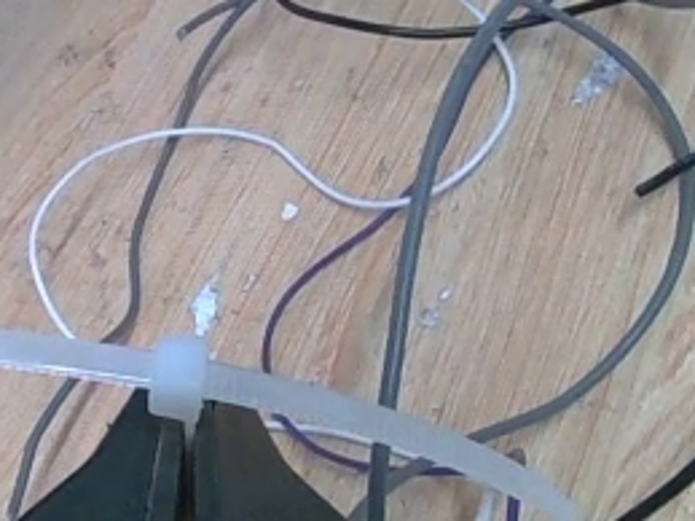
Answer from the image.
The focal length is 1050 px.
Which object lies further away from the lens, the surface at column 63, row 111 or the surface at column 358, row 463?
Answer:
the surface at column 63, row 111
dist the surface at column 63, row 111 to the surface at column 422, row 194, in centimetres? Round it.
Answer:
roughly 15 centimeters
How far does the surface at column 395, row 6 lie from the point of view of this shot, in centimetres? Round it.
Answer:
roughly 31 centimeters
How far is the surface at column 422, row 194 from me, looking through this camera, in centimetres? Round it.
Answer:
roughly 25 centimeters
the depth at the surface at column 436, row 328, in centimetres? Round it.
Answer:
roughly 25 centimeters
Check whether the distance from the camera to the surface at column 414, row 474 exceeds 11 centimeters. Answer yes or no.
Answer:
yes
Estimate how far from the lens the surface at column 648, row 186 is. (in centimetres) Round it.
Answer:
roughly 25 centimeters
